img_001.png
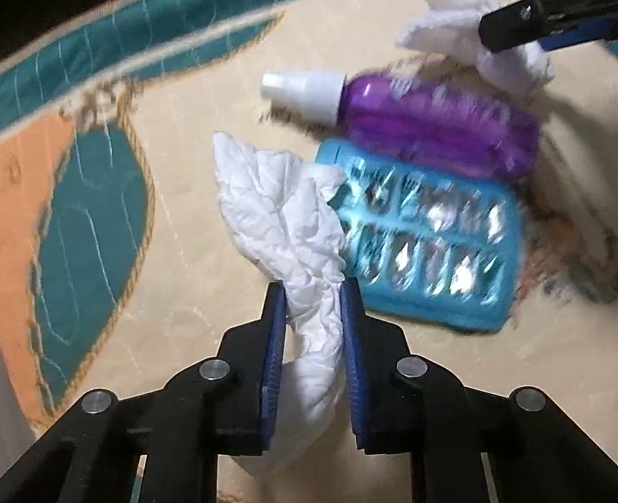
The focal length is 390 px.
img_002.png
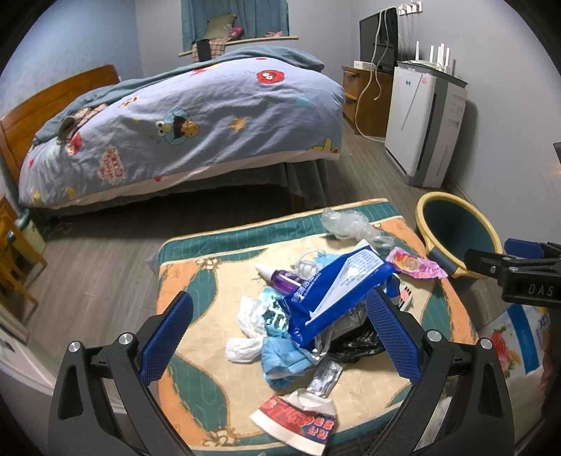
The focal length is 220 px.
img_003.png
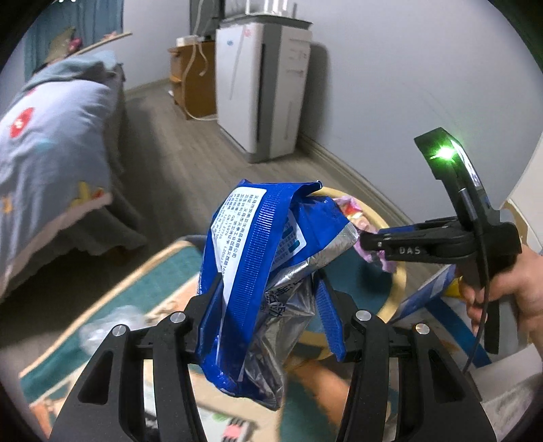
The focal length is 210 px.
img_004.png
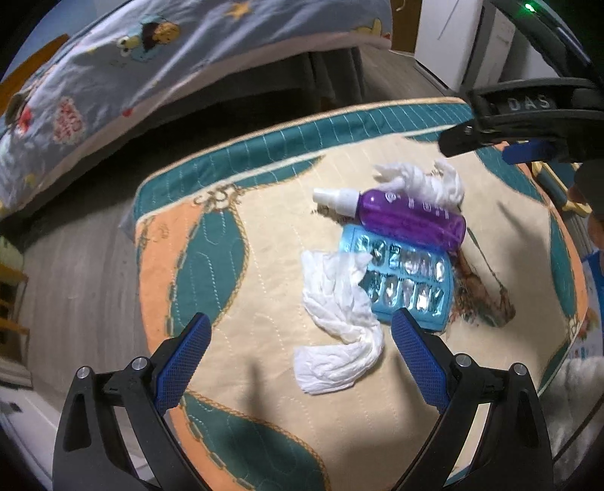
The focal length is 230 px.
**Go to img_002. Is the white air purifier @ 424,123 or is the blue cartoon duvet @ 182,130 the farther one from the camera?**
The white air purifier.

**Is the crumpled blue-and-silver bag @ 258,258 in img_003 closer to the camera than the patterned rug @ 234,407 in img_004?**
Yes.

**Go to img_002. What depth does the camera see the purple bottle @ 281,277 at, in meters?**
0.323m.

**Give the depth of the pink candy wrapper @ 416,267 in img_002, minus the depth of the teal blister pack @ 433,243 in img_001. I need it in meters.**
0.169m.

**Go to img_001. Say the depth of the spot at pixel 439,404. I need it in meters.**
0.070m.

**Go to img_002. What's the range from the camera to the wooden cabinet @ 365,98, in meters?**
1.165m.

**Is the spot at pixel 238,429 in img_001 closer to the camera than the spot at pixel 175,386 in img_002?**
Yes.

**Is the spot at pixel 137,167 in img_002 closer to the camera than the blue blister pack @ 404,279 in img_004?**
No.

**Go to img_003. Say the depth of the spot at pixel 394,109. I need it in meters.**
0.489m.

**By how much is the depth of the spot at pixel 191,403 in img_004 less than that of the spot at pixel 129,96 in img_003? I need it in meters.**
1.568m.

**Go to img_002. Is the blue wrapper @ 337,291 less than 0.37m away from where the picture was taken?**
Yes.

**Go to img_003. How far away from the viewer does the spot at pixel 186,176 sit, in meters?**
0.761m.

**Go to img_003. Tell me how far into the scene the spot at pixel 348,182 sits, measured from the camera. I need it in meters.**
0.778m.

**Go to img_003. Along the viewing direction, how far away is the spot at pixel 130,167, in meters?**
0.791m.

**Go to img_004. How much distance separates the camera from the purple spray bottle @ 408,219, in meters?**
0.161m.

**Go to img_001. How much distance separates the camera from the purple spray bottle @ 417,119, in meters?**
0.151m.

